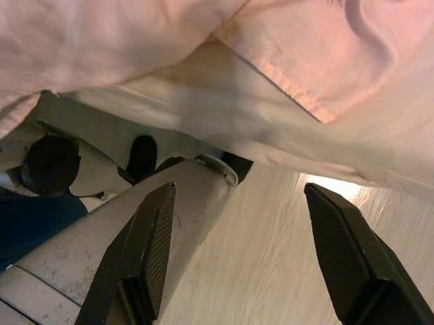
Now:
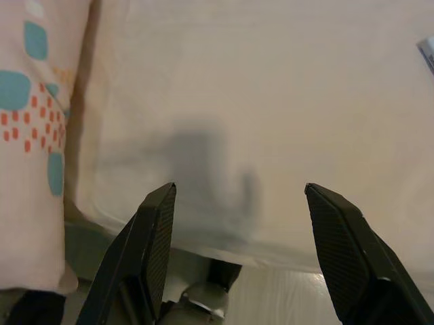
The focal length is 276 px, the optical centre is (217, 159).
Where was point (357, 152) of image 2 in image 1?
out of view
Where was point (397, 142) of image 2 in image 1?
out of view
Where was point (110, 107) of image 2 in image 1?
out of view
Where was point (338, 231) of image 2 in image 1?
on the gripper
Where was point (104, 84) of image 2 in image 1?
out of view
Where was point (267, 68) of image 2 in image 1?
out of view
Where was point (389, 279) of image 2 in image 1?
on the gripper
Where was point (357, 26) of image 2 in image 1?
out of view
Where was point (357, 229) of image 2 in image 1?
on the gripper
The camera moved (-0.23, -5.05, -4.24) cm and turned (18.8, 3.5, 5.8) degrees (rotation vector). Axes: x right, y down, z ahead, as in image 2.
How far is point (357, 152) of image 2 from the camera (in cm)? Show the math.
Match in image 1: out of view, so can't triangulate
Depth by eye ≈ 20.4 cm
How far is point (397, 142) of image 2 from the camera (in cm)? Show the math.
Match in image 1: out of view, so can't triangulate
Depth by eye ≈ 20.2 cm
